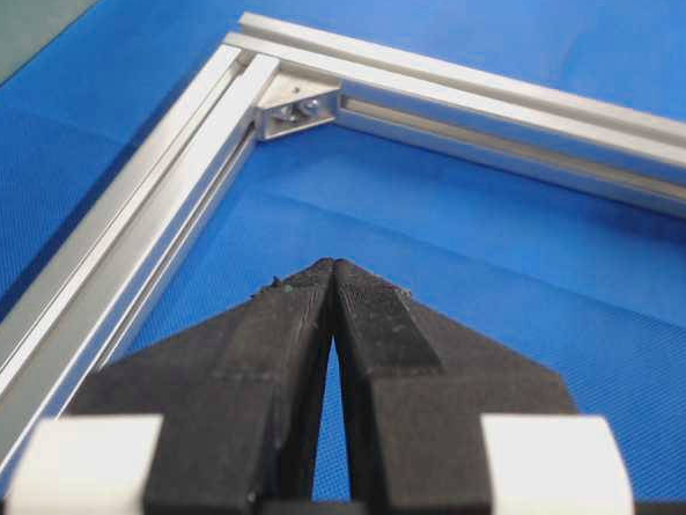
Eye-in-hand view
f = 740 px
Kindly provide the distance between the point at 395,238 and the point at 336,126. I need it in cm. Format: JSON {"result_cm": 7.5}
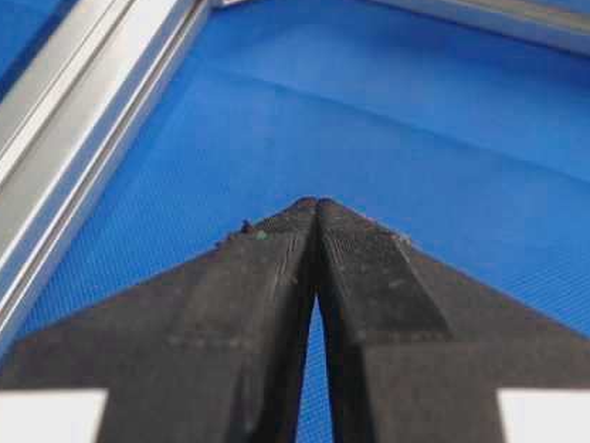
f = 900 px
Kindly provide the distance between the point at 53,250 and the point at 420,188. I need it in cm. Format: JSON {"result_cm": 11.1}
